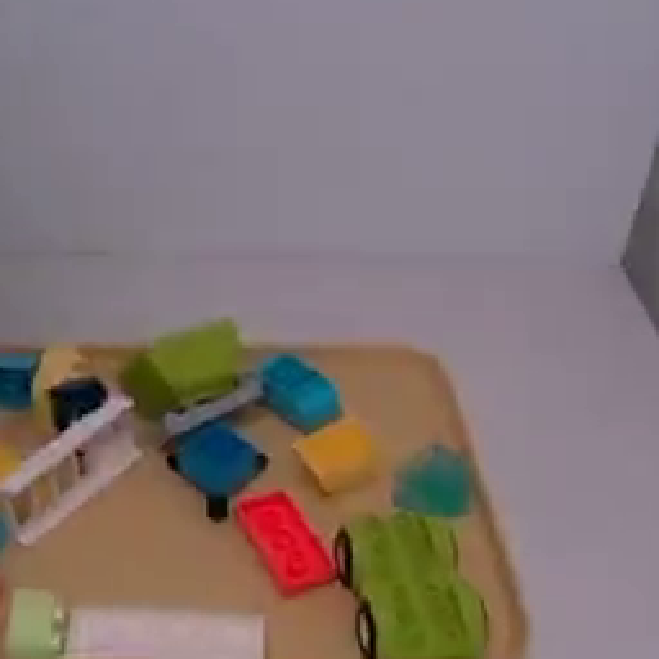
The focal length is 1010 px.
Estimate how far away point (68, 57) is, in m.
0.680
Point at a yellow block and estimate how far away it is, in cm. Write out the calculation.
Position in the image: (338, 454)
Opposite edges: (325, 428), (354, 486)
Size in the image = sqrt((354 - 325)^2 + (486 - 428)^2) = 65 px
Physical size: about 4.0 cm
Depth = focal length * physical size / size in the image = 1010 * 4.0 / 65 = 62.2 cm
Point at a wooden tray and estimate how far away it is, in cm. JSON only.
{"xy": [137, 549], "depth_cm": 55.1}
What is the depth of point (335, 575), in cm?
54.1
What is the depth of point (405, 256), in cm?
79.9
